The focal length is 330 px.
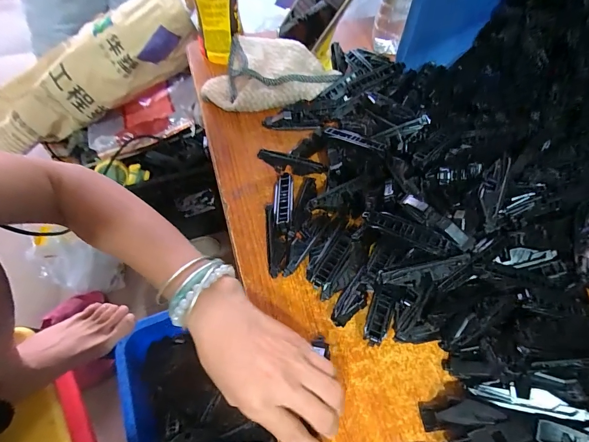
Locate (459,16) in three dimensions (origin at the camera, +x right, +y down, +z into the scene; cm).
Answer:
(23.4, -29.1, 47.3)

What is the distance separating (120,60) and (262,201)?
1.797 feet

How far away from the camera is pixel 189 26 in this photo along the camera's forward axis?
64.0cm

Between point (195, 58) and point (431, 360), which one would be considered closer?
point (431, 360)

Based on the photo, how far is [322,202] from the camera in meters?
0.343

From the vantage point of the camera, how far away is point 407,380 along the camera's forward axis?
291 mm

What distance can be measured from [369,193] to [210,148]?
211 millimetres

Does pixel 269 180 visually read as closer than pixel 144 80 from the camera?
Yes

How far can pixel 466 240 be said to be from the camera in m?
0.296

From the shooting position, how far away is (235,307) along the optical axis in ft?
0.862

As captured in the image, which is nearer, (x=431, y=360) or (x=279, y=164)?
(x=431, y=360)

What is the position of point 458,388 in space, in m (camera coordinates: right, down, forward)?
(0.141, 0.144, 0.287)

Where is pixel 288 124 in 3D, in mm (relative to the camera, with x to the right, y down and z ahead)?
(-8, -124, 432)

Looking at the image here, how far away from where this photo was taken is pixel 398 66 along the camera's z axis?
434mm

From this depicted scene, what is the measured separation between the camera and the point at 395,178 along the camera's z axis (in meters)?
0.352

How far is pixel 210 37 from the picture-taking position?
0.475 meters

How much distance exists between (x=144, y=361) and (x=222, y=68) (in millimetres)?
558

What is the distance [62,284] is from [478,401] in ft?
3.073

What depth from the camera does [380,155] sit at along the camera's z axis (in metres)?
0.358

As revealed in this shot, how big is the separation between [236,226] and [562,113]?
408 mm

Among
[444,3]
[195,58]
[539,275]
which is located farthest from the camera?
[195,58]

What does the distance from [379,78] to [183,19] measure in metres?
0.433

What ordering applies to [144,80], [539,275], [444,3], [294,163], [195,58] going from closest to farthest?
[539,275] → [294,163] → [444,3] → [195,58] → [144,80]
